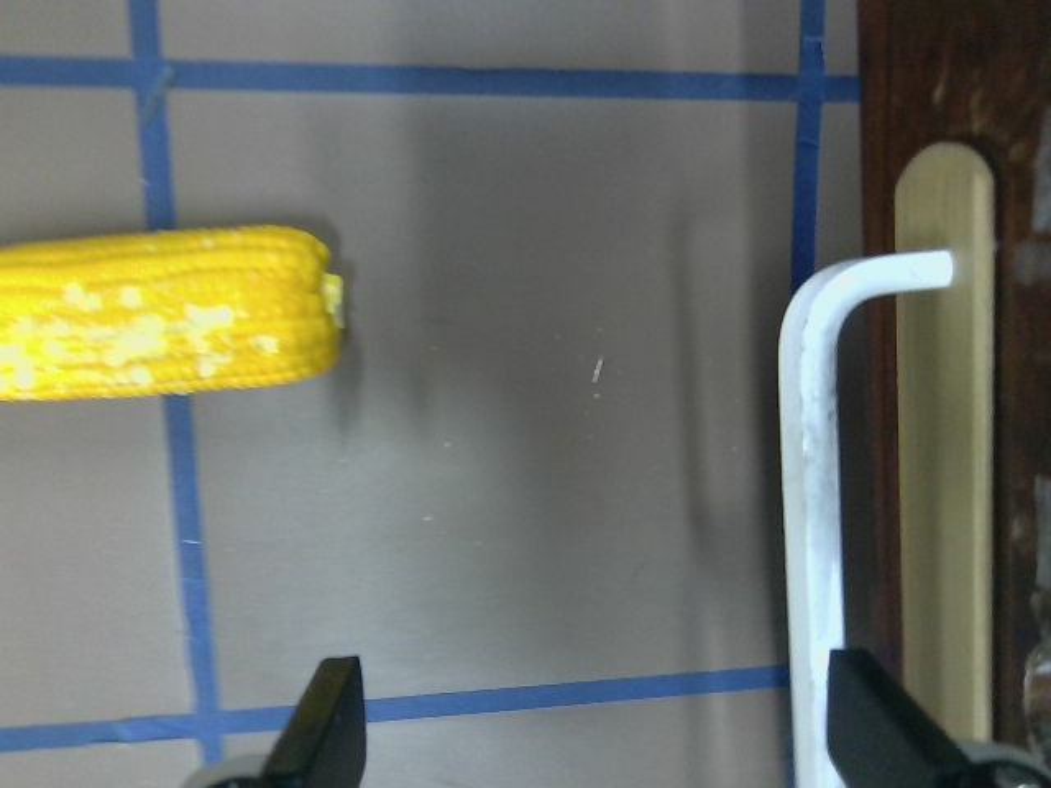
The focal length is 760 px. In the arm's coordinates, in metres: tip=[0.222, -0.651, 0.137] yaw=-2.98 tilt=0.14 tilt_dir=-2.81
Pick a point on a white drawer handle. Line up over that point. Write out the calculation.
White drawer handle: at (813, 494)
Spot straight below the gripper: (515, 511)
Offset right in the picture: about 0.047 m
Offset up in the picture: about 0.036 m
Picture right, in the arm's axes = (cos(yaw), sin(yaw)) = (cos(-2.98), sin(-2.98)) = (-0.987, -0.161)
Picture up, in the arm's axes = (-sin(yaw), cos(yaw)) = (0.161, -0.987)
Move = offset right * picture right + offset up * picture up = 0.047 * (-0.987, -0.161) + 0.036 * (0.161, -0.987) = (-0.041, -0.043) m
Target = tip + move = (0.222, -0.651) + (-0.041, -0.043) = (0.181, -0.694) m
Length of the move = sqrt((-0.041)^2 + (-0.043)^2) = 0.059 m
Lined up before moving (within 0.02 m)? 0.059 >= 0.02, so no
